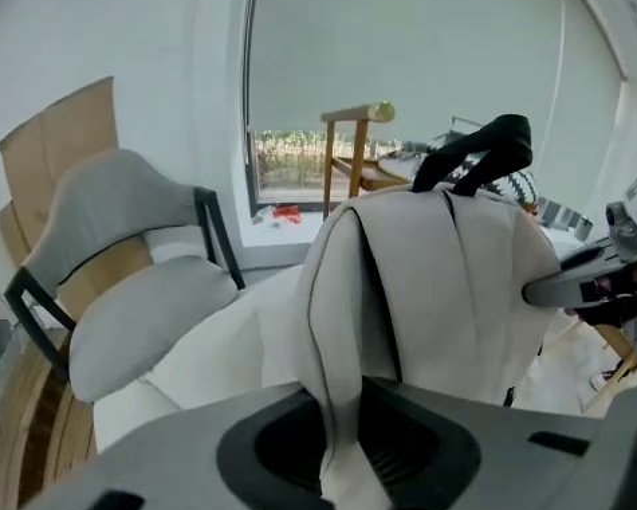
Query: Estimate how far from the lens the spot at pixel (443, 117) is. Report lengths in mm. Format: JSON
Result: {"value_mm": 758}
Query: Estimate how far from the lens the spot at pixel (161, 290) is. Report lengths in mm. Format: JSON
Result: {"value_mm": 435}
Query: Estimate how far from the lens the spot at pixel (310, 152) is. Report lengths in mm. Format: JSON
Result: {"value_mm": 856}
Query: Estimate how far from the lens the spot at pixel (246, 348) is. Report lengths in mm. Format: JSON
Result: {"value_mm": 328}
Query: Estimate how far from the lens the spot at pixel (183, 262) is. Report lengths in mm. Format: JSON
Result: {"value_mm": 546}
